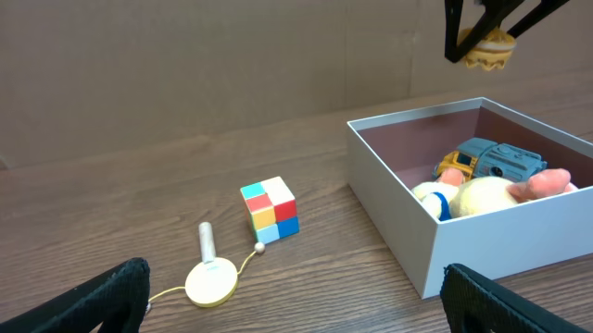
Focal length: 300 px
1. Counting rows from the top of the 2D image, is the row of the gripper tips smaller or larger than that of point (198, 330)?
Smaller.
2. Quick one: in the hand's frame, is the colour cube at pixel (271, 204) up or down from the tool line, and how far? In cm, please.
Down by 10.1 centimeters.
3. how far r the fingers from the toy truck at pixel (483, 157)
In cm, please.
30.7 centimeters.
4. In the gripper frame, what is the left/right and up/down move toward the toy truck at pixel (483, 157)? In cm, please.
Right by 20.1 centimeters; down by 6.0 centimeters.
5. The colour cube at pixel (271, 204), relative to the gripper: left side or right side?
Left.
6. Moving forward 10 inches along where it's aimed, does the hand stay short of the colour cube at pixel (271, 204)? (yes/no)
No.
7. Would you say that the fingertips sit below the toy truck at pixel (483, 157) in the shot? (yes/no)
Yes.
